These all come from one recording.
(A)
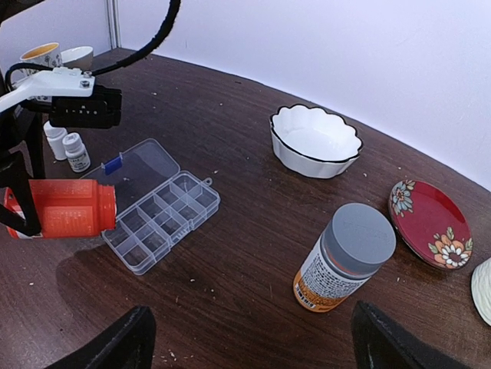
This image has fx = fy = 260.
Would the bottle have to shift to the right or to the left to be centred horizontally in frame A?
Left
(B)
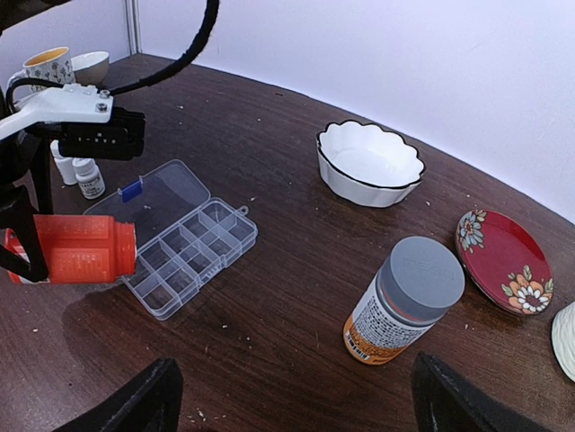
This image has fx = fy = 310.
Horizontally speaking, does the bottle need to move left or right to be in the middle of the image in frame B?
Right
